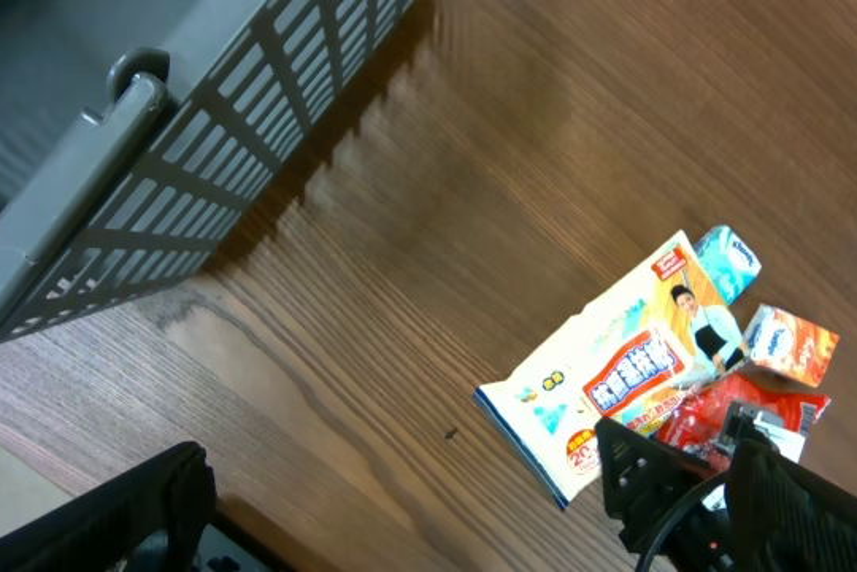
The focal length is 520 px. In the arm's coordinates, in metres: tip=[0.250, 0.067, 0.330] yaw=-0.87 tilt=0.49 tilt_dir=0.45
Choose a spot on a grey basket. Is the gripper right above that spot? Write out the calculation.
Grey basket: pixel (108, 235)
Going straight down, the gripper lands at: (417, 332)
Gap right in the picture ≈ -0.134 m
Gap up in the picture ≈ 0.055 m
Picture right, in the arm's axes = (cos(yaw), sin(yaw)) = (cos(-0.87), sin(-0.87)) = (0.645, -0.764)
Picture up, in the arm's axes = (-sin(yaw), cos(yaw)) = (0.764, 0.645)
Move = gap right × picture right + gap up × picture up = -0.134 × (0.645, -0.764) + 0.055 × (0.764, 0.645) = (-0.044, 0.138) m
Target = tip + move = (0.250, 0.067) + (-0.044, 0.138) = (0.206, 0.205) m
Length of the move = √((-0.044)² + 0.138²) = 0.145 m
Lined up (within 0.02 m)? 0.145 ≥ 0.02, so no
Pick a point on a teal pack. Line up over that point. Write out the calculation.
Teal pack: pixel (729, 261)
Going straight down, the gripper lands at: (417, 332)
Gap right in the picture ≈ 0.265 m
Gap up in the picture ≈ 0.063 m
Picture right, in the arm's axes = (cos(yaw), sin(yaw)) = (cos(-0.87), sin(-0.87)) = (0.645, -0.764)
Picture up, in the arm's axes = (-sin(yaw), cos(yaw)) = (0.764, 0.645)
Move = gap right × picture right + gap up × picture up = 0.265 × (0.645, -0.764) + 0.063 × (0.764, 0.645) = (0.219, -0.162) m
Target = tip + move = (0.250, 0.067) + (0.219, -0.162) = (0.469, -0.095) m
Length of the move = √(0.219² + (-0.162)²) = 0.272 m
Lined up before moving (within 0.02 m)? 0.272 ≥ 0.02, so no
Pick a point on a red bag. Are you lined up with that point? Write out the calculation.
Red bag: pixel (694, 426)
Going straight down, the gripper lands at: (417, 332)
Gap right in the picture ≈ 0.236 m
Gap up in the picture ≈ -0.080 m
Picture right, in the arm's axes = (cos(yaw), sin(yaw)) = (cos(-0.87), sin(-0.87)) = (0.645, -0.764)
Picture up, in the arm's axes = (-sin(yaw), cos(yaw)) = (0.764, 0.645)
Move = gap right × picture right + gap up × picture up = 0.236 × (0.645, -0.764) + (-0.080) × (0.764, 0.645) = (0.091, -0.232) m
Target = tip + move = (0.250, 0.067) + (0.091, -0.232) = (0.341, -0.165) m
Length of the move = √(0.091² + (-0.232)²) = 0.249 m
Lined up (within 0.02 m)? 0.249 ≥ 0.02, so no
